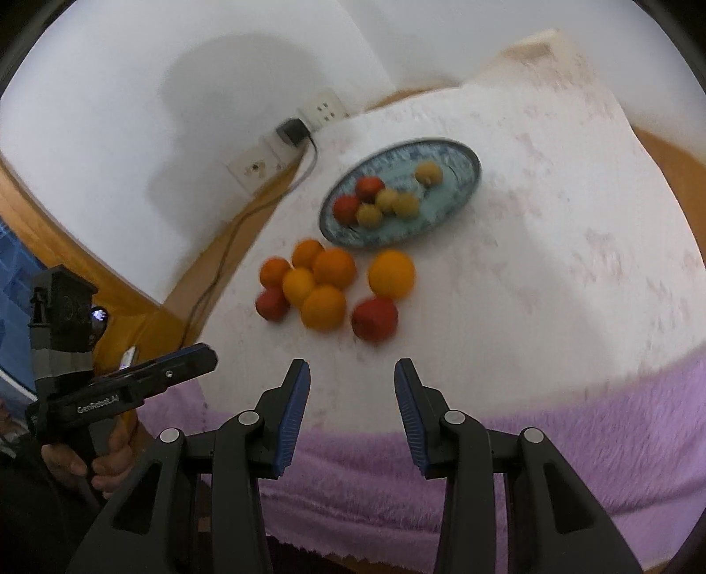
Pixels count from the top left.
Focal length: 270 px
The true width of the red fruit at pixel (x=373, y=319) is 3.1 centimeters.
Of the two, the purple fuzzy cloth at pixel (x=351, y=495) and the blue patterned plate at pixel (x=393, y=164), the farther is the blue patterned plate.
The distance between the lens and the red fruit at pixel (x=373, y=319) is 17.1 centimeters.
